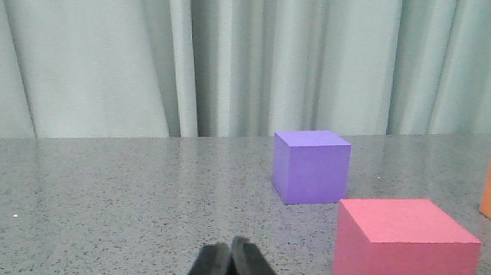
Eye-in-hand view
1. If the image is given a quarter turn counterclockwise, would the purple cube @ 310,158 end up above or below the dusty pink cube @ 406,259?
Below
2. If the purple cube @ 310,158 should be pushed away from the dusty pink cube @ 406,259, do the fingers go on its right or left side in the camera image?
Right
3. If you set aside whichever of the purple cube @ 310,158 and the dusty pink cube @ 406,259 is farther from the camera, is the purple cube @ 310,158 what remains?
No
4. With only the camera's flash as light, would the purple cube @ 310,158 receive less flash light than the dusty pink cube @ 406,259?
Yes
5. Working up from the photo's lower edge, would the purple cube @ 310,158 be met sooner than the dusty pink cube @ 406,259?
No
